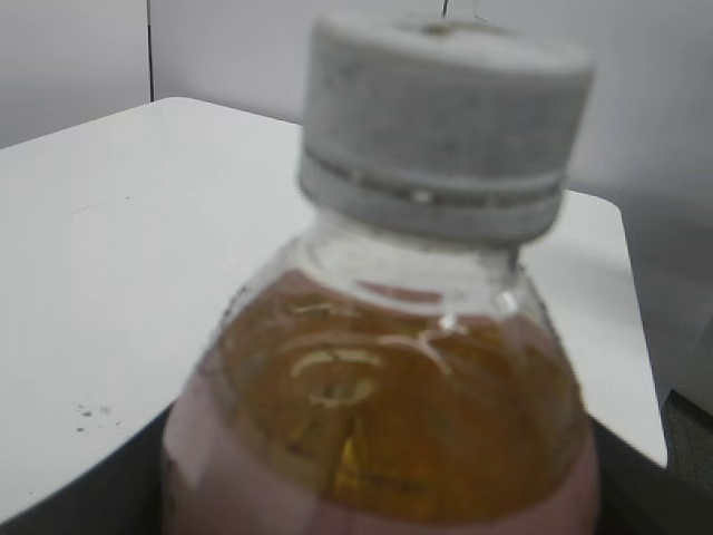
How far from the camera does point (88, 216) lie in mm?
418

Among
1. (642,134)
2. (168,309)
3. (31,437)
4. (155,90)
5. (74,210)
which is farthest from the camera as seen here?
(155,90)

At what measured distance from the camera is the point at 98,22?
0.67m

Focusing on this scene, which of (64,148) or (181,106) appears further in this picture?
(181,106)

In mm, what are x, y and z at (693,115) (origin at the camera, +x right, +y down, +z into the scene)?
(336, -134, 552)

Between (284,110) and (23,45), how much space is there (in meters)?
0.29

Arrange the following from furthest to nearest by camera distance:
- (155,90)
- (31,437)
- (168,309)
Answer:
(155,90) > (168,309) > (31,437)

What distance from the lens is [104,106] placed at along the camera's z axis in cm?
71.9

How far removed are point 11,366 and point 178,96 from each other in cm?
57.5

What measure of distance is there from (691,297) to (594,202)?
0.552 feet

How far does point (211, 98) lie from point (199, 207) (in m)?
0.35

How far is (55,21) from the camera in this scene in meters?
0.61

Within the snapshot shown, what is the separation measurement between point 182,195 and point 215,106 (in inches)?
11.44

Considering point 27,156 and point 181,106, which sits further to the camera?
point 181,106

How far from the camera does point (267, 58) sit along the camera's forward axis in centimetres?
69.4

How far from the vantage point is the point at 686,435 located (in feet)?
4.06

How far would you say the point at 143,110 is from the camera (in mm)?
667

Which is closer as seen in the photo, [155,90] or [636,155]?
[636,155]

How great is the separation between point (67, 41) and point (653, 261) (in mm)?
716

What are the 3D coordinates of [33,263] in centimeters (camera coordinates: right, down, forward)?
(-20.4, 0.9, 35.0)

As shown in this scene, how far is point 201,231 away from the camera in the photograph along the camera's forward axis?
42.3 cm

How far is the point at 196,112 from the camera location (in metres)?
0.69

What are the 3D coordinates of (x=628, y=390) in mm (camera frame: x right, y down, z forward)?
(156, 81, 317)
